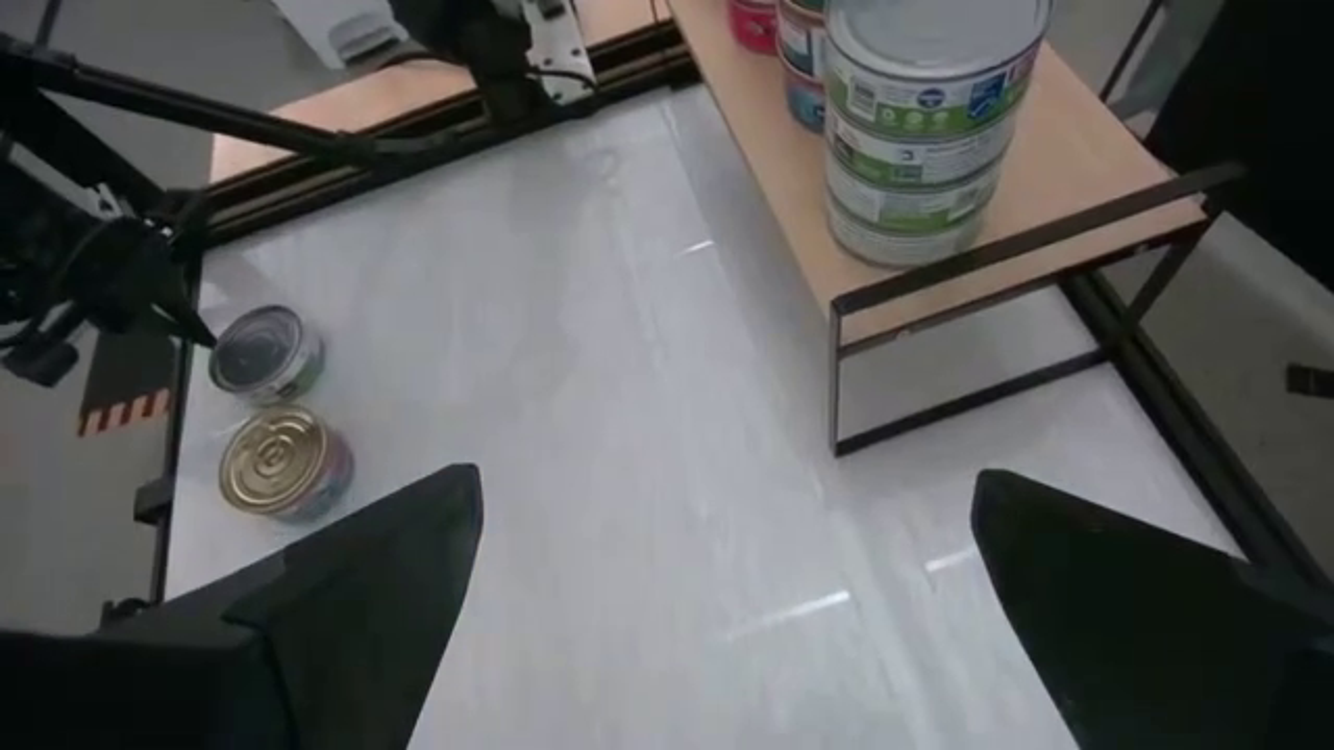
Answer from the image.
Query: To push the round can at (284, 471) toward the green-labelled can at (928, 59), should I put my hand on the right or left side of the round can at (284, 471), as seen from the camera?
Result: left
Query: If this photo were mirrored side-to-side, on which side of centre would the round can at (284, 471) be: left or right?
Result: right
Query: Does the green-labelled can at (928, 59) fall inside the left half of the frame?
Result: no
